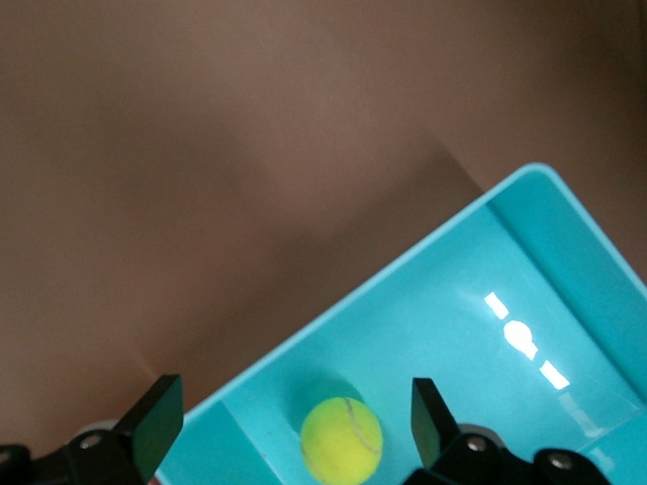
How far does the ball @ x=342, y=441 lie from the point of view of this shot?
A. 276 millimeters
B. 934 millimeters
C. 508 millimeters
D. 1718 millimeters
A
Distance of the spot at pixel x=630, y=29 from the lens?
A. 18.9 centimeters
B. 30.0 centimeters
B
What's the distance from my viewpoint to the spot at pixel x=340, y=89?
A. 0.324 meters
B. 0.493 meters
A
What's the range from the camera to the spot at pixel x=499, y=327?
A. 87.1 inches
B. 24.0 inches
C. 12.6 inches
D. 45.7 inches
C
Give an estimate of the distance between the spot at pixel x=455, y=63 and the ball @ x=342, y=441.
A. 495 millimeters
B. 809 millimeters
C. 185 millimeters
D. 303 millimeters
D
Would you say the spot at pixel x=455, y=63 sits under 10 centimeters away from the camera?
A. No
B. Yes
A
